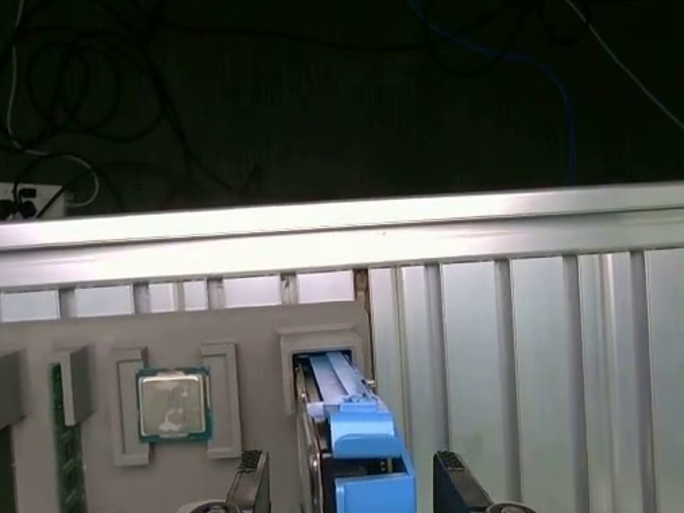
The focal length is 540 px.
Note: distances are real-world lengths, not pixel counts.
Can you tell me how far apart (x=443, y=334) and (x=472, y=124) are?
0.949 meters

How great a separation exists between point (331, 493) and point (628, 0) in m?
1.379

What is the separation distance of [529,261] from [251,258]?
0.155 metres

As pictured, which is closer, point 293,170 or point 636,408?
point 636,408

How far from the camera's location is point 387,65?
1.142m

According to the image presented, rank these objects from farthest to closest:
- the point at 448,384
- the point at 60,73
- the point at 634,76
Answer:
the point at 634,76, the point at 60,73, the point at 448,384

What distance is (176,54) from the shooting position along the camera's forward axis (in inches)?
43.37

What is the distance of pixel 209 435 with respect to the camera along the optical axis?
10.53 inches

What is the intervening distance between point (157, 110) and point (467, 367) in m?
0.992

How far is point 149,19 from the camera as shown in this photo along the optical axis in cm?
109.6

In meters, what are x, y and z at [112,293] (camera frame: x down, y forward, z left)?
(0.020, 0.281, 0.123)

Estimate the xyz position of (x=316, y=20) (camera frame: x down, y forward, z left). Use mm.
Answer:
(-495, 1125, 55)

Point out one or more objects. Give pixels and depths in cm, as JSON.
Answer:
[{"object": "ribbed aluminium table", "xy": [563, 340], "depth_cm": 30.5}, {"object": "grey tray", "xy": [38, 340], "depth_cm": 26.8}, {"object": "RAM stick", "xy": [58, 452], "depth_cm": 24.5}, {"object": "CPU", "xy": [173, 407], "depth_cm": 26.4}, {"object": "power strip", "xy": [3, 192], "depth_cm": 106.0}]

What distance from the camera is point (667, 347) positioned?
12.25 inches

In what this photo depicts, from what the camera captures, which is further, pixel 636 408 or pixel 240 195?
pixel 240 195

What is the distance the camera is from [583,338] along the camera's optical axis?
306 millimetres

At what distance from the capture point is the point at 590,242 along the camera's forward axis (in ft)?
1.005

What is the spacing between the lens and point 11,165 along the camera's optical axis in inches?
42.34
